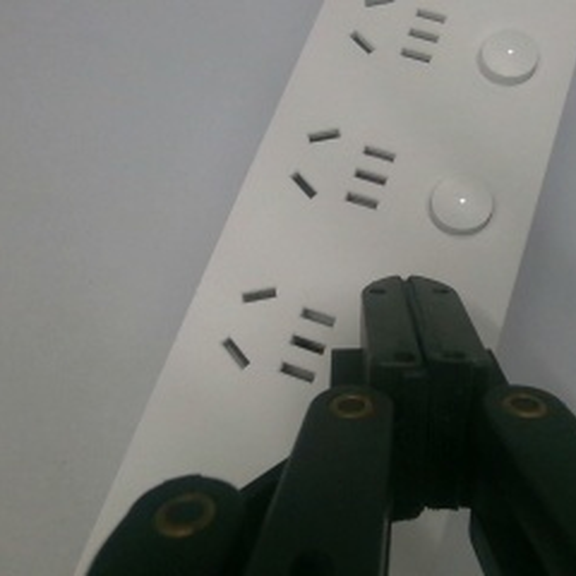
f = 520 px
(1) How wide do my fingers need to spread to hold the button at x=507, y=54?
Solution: 14 mm, roughly.
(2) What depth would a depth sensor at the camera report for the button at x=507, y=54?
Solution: It's roughly 129 mm from the lens.
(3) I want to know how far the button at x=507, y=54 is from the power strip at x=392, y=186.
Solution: Estimated: 46 mm.
